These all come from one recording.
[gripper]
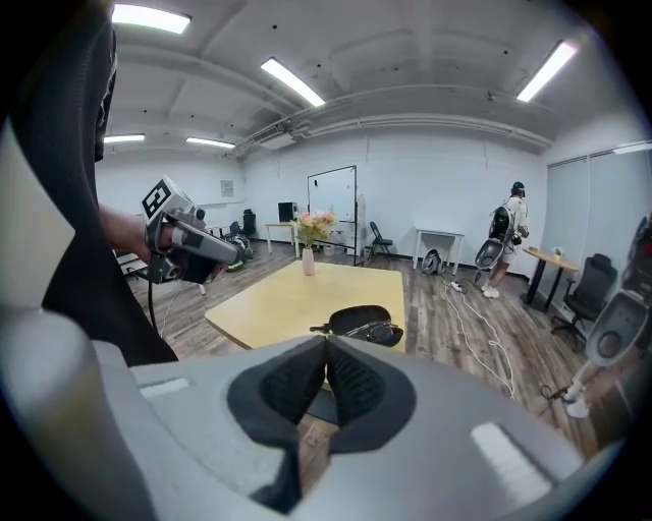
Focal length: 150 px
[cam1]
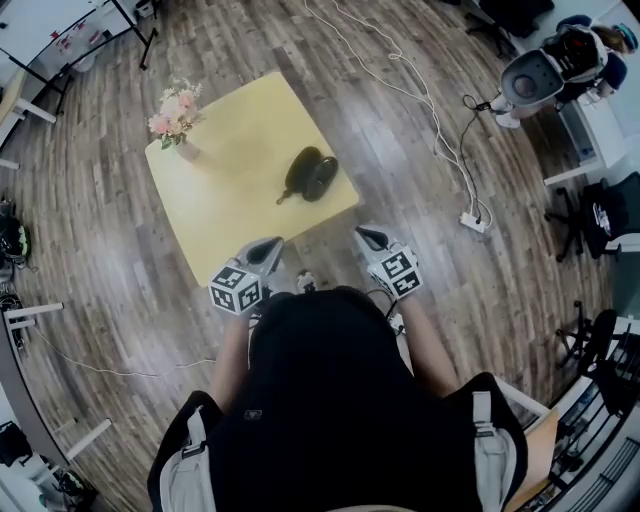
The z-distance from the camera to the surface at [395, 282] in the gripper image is 0.6 metres.
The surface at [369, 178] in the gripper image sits 3.2 metres from the camera.
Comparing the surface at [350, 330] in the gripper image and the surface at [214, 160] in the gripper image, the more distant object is the surface at [214, 160] in the gripper image.
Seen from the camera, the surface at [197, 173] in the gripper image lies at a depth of 3.6 metres.
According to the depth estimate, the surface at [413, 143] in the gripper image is 2.5 metres from the camera.
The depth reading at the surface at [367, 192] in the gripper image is 3.3 metres.
